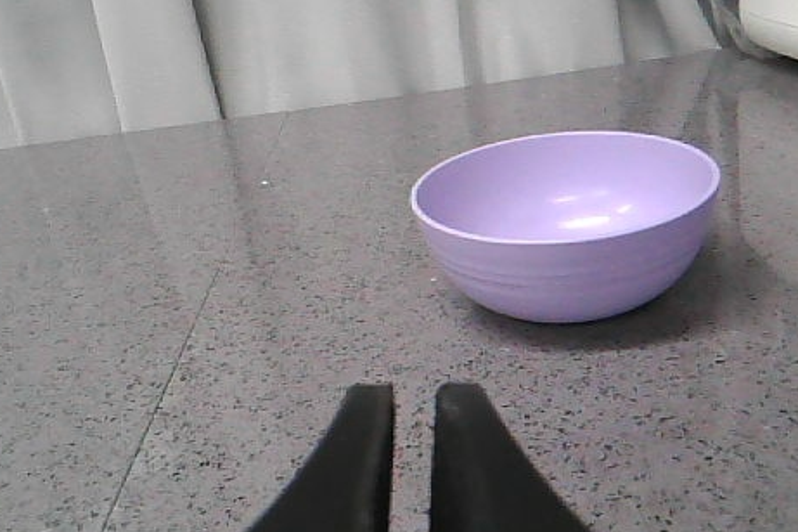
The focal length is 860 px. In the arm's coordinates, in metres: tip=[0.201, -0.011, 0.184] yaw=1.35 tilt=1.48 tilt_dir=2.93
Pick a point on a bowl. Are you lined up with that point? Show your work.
Bowl: pixel (553, 226)
Where the gripper would land if lowered straight down: (415, 447)
Offset right in the picture ≈ 0.064 m
Offset up in the picture ≈ 0.290 m
Picture right, in the arm's axes = (cos(yaw), sin(yaw)) = (cos(1.35), sin(1.35)) = (0.219, 0.976)
Picture up, in the arm's axes = (-sin(yaw), cos(yaw)) = (-0.976, 0.219)
Move = offset right · picture right + offset up · picture up = 0.064 · (0.219, 0.976) + 0.290 · (-0.976, 0.219) = (-0.269, 0.126) m
Target = tip + move = (0.201, -0.011) + (-0.269, 0.126) = (-0.068, 0.115) m
Distance to move = √((-0.269)² + 0.126²) = 0.297 m
Lined up (within 0.02 m)? 0.297 ≥ 0.02, so no
